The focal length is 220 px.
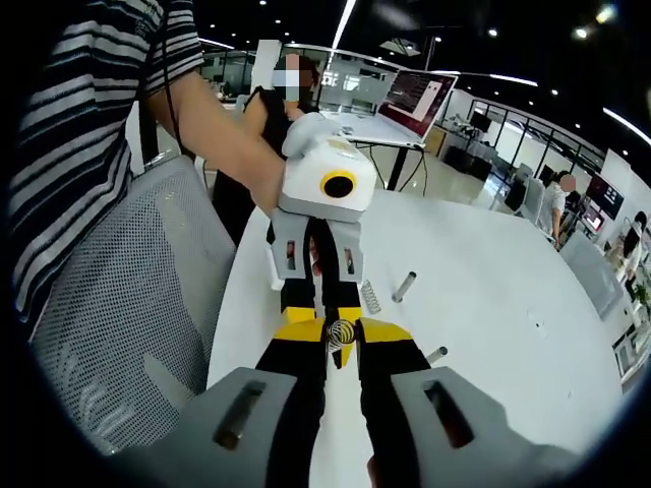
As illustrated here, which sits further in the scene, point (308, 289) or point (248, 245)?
point (248, 245)

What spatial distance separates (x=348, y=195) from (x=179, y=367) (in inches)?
10.14

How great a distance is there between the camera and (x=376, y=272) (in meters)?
0.363

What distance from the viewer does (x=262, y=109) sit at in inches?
34.57

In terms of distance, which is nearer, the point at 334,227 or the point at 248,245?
the point at 334,227

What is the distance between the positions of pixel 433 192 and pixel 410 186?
34.2 centimetres

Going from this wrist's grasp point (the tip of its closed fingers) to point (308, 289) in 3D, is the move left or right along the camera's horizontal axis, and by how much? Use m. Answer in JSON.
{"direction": "left", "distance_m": 0.024}

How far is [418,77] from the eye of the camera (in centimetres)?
59.0

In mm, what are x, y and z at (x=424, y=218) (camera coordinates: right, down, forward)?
(258, -43, 579)

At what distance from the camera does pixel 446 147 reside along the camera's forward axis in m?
4.137

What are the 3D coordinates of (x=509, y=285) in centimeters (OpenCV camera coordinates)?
(44.8, 13.4, 40.7)

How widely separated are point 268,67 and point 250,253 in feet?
16.060

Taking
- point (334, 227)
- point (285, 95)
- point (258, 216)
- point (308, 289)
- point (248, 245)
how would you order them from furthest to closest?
1. point (285, 95)
2. point (258, 216)
3. point (248, 245)
4. point (334, 227)
5. point (308, 289)

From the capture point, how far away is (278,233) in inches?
7.01

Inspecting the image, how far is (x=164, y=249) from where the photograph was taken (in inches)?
7.21

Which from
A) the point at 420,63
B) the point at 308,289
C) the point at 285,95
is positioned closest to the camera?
the point at 308,289

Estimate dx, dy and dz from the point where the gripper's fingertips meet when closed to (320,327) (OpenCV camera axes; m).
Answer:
(-0.011, -0.015, -0.025)

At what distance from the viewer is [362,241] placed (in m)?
0.428

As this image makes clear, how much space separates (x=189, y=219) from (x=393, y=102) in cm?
81.7

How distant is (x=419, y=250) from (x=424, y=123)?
39.8 cm

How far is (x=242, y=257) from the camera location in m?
0.327

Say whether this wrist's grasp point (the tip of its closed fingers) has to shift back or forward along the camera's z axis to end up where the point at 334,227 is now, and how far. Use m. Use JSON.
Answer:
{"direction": "forward", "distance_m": 0.072}

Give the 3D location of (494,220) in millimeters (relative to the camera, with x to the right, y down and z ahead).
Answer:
(680, -55, 730)

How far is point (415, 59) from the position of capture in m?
3.669

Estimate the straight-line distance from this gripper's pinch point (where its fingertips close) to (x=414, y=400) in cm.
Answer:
8.4

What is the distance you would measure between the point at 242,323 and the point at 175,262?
0.365 ft

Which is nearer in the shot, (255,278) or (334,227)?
(334,227)
